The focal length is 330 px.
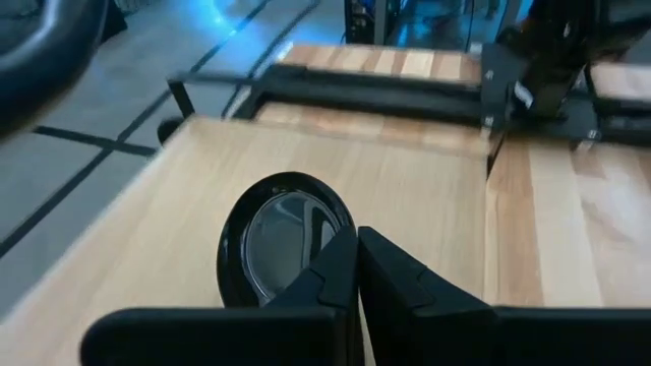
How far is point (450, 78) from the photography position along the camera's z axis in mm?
488

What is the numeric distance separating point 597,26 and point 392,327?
35.2cm

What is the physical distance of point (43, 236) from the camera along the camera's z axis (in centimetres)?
142.8

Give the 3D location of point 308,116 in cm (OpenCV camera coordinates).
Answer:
(-2.7, -9.8, 46.1)

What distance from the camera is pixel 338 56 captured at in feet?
1.850

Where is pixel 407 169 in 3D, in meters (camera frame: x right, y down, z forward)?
(0.043, -0.009, 0.179)

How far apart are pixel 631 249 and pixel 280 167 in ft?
1.057

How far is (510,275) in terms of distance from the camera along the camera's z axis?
287mm

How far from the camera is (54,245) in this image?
54.66 inches

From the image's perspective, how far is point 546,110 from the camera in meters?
0.376

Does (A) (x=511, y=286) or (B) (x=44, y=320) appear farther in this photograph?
(A) (x=511, y=286)

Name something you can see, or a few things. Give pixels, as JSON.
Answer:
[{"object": "glossy black teardrop plate", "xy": [276, 244]}]

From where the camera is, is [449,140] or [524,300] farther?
[449,140]

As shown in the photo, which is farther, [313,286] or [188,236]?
[188,236]

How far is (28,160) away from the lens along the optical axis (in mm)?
1795

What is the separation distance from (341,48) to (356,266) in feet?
1.857

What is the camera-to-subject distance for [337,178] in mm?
179

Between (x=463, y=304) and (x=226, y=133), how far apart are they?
18.6 centimetres
